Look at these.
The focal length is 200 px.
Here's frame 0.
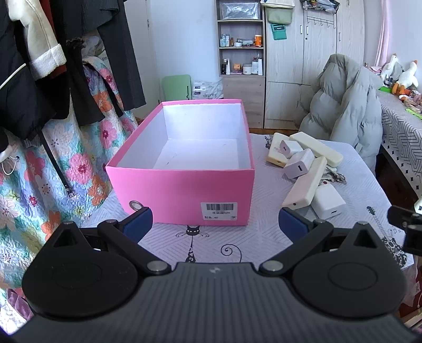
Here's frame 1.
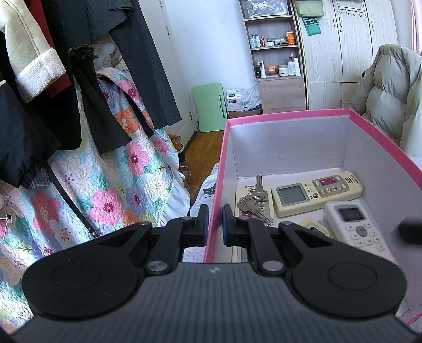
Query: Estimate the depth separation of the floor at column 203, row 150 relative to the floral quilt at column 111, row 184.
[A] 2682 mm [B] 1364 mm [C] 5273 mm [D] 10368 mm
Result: [B] 1364 mm
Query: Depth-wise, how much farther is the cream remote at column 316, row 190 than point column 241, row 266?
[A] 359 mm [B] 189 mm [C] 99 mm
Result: [B] 189 mm
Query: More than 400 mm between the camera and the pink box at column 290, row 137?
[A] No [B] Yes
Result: [A] No
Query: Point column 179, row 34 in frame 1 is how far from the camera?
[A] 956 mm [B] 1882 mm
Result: [B] 1882 mm
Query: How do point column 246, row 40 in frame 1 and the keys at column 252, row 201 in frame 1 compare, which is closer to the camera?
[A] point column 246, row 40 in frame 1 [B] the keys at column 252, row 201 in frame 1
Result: [B] the keys at column 252, row 201 in frame 1
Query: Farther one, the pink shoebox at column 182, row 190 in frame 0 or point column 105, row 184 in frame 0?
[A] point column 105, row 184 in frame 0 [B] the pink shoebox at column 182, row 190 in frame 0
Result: [A] point column 105, row 184 in frame 0
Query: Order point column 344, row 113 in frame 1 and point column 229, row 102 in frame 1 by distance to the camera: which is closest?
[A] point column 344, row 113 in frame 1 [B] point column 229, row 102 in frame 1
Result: [A] point column 344, row 113 in frame 1
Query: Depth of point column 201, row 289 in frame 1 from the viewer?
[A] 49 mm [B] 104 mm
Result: [A] 49 mm
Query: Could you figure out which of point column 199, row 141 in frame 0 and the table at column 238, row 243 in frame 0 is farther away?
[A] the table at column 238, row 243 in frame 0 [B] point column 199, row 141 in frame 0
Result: [B] point column 199, row 141 in frame 0
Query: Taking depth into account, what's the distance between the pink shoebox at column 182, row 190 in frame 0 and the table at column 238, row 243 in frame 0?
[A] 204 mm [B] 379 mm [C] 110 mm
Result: [C] 110 mm
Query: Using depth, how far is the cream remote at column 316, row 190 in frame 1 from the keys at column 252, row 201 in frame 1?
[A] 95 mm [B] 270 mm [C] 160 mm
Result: [A] 95 mm
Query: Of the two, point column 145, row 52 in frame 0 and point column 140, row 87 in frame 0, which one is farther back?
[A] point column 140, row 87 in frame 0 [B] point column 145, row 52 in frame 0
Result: [B] point column 145, row 52 in frame 0
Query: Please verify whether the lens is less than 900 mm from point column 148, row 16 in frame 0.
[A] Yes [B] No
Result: [B] No
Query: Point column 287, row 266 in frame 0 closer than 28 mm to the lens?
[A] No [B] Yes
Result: [A] No
